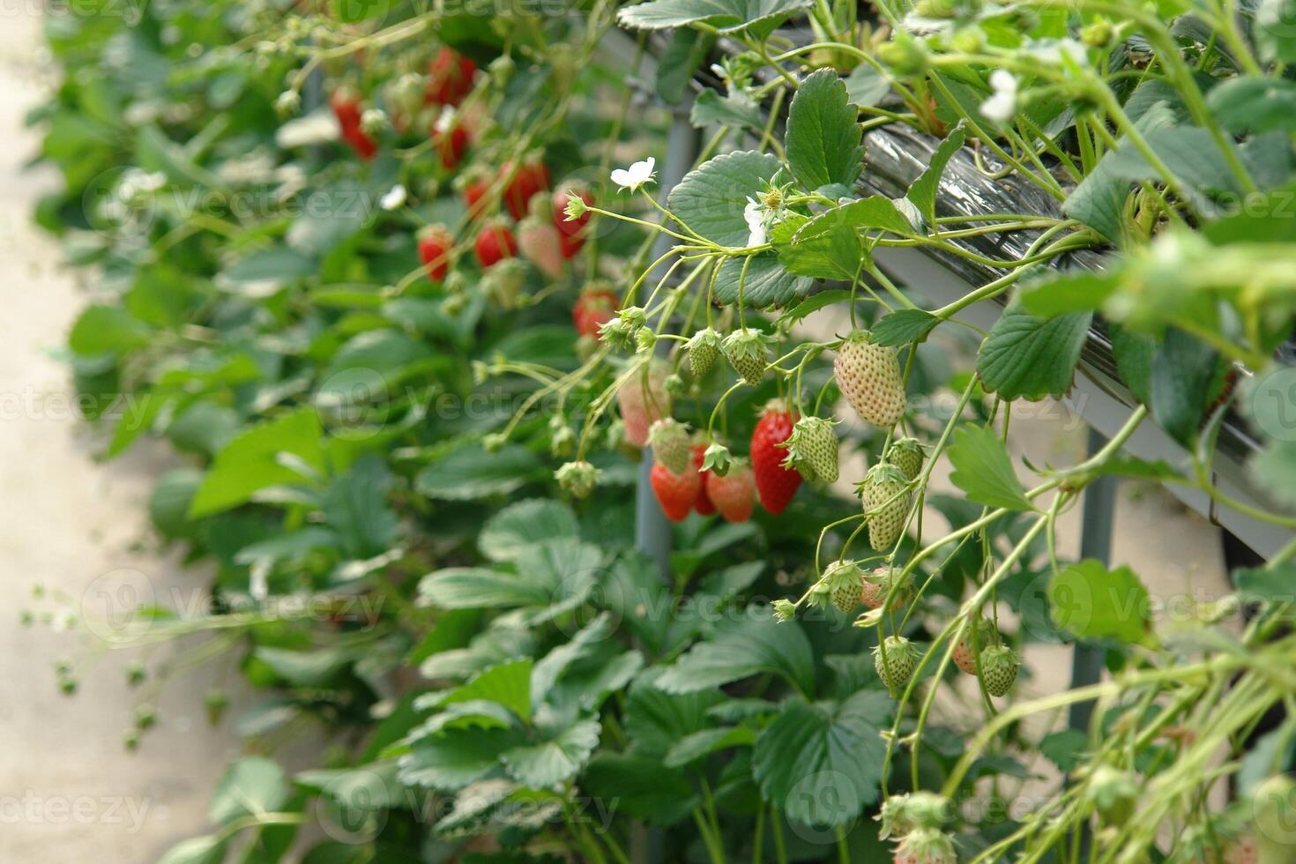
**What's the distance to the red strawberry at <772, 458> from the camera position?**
75.3 cm

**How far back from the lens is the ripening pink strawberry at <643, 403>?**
82.3 cm

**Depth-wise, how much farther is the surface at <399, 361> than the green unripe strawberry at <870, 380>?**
51.4 cm

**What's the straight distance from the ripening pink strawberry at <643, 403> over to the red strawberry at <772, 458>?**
8.8 cm

